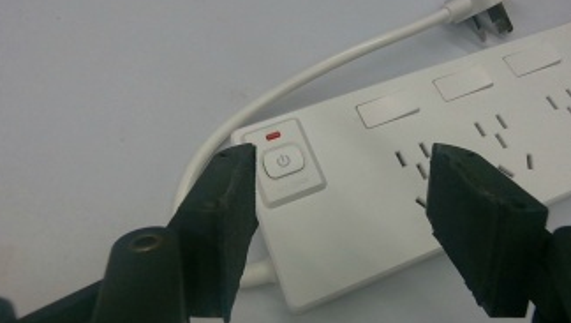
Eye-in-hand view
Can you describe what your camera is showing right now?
A white power strip with several outlets lies at an angle on a plain, pale surface, with its white cable curving behind it and a plug near the top right. It has a power button with a small red indicator at its left end. The dark fingers of my gripper are in the foreground, partly covering the strip.
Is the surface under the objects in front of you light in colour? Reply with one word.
Yes
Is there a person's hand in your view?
No, there isn't.
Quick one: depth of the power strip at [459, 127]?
Its depth is about 17.9 cm.
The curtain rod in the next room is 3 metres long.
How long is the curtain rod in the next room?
3 metres
